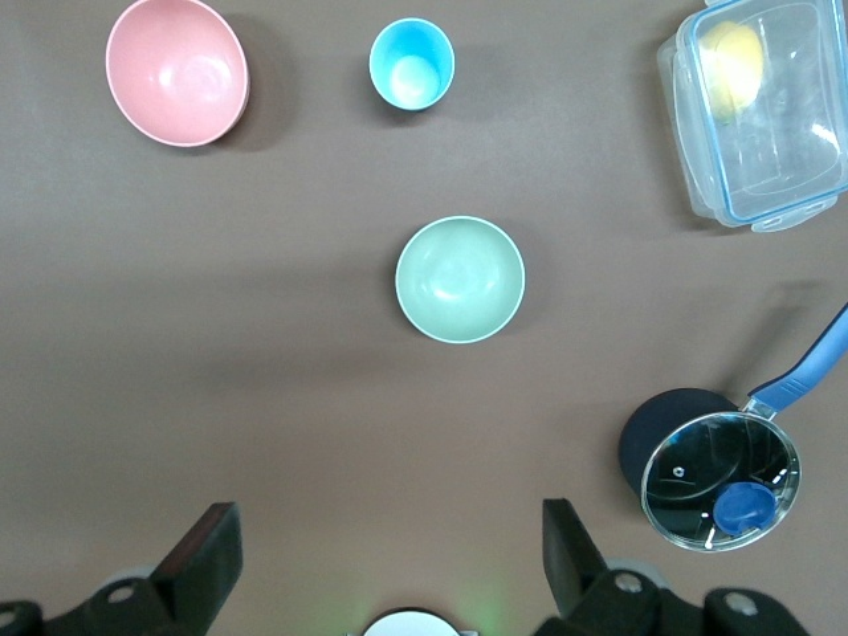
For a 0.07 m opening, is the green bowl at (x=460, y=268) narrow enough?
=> No
